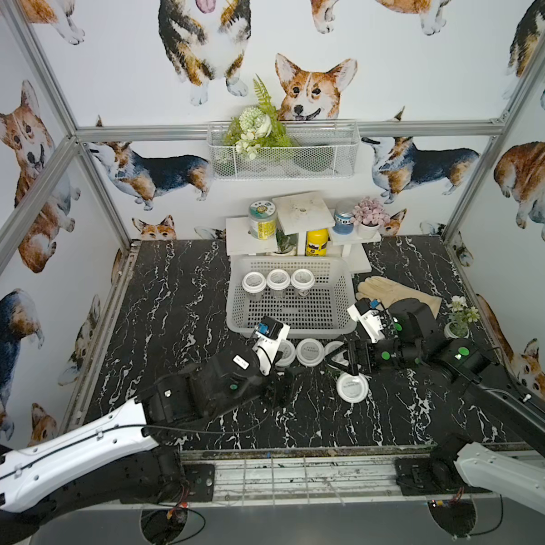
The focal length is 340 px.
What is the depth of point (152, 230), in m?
1.242
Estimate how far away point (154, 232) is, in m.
1.247
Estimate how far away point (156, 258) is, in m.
1.196
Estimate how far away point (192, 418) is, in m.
0.468
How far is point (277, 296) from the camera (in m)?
1.054
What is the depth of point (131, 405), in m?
0.470
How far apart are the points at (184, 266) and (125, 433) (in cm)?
76.6
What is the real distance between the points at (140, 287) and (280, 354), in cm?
63.0
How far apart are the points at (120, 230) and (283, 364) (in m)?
0.752
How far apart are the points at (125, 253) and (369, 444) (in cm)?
101.6
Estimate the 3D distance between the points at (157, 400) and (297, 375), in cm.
23.2
